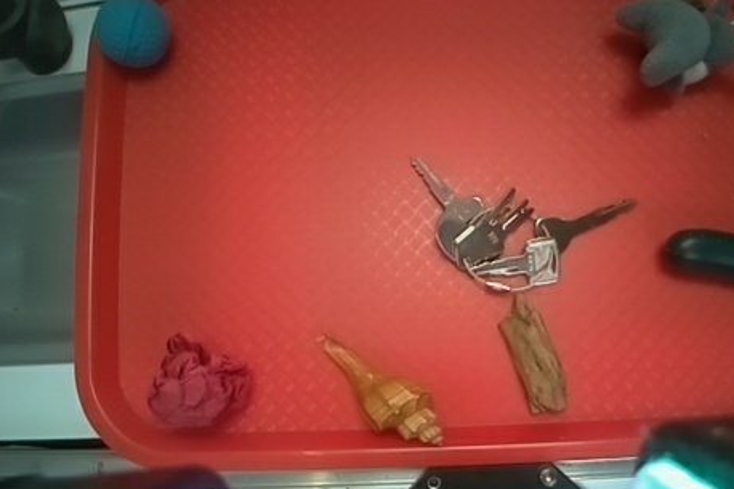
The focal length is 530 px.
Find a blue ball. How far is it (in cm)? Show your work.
Pixel: (133, 28)
Edge pixels: (95, 31), (169, 31)
Size in pixels = 169 − 95 = 74 px
Physical size ≈ 4.2 cm
Distance = focal length × physical size / size in pixels = 530 × 4.2 / 74 = 30.1 cm
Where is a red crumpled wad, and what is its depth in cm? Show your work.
Pixel: (197, 382)
Edge pixels: (159, 373), (239, 410)
Size in pixels = √((239 − 159)² + (410 − 373)²) = 88 px
Physical size ≈ 4.5 cm
Distance = focal length × physical size / size in pixels = 530 × 4.5 / 88 = 27.1 cm
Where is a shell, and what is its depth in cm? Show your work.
Pixel: (383, 393)
Edge pixels: (367, 417), (389, 376)
Size in pixels = √((389 − 367)² + (417 − 376)²) = 47 px
Physical size ≈ 2.4 cm
Distance = focal length × physical size / size in pixels = 530 × 2.4 / 47 = 27.1 cm
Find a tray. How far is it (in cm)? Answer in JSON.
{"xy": [103, 246], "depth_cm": 28.8}
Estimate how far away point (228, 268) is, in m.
0.29
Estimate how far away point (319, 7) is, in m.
0.31
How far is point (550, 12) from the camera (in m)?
0.31
